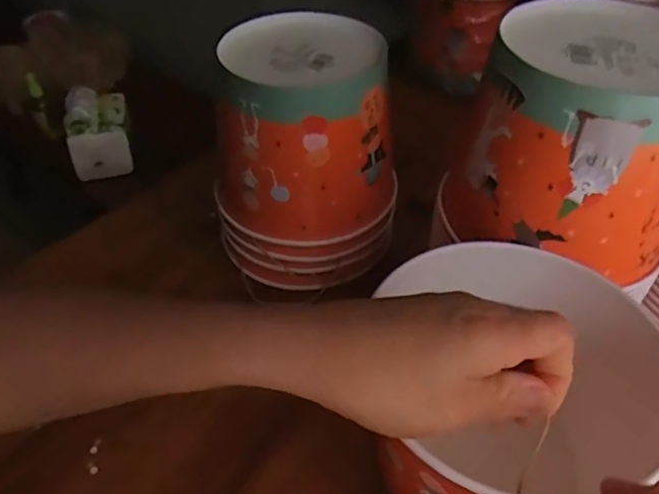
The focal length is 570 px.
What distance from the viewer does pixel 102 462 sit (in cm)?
39.6

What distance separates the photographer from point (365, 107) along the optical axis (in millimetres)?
421

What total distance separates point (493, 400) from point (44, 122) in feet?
3.331

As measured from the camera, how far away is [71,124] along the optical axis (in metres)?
0.889

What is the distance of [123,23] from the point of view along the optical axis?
1093 mm

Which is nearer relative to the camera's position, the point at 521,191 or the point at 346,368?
the point at 346,368

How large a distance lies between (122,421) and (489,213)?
0.298 metres

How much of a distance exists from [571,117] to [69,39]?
1.027m

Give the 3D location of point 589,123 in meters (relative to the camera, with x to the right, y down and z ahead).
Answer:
(0.139, -0.066, 0.301)

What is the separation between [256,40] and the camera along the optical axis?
0.448 meters

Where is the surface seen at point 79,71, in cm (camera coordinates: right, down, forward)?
(-47.3, -33.2, 108.2)

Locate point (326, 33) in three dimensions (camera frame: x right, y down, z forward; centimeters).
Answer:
(-0.2, -17.1, 45.7)

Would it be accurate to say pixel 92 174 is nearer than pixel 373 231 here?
No

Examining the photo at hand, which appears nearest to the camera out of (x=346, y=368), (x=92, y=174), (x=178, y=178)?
(x=346, y=368)

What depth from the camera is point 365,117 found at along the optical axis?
1.398 ft

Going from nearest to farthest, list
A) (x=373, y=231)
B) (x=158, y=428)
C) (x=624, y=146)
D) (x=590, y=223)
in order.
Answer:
(x=624, y=146) → (x=590, y=223) → (x=158, y=428) → (x=373, y=231)

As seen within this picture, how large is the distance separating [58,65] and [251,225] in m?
0.789

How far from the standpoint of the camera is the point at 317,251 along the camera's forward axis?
476 mm

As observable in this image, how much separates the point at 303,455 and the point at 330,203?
0.189 m

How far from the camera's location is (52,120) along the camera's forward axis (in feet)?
3.384

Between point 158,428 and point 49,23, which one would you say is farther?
point 49,23

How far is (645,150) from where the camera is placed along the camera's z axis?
305 mm

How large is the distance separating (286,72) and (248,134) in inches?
2.28
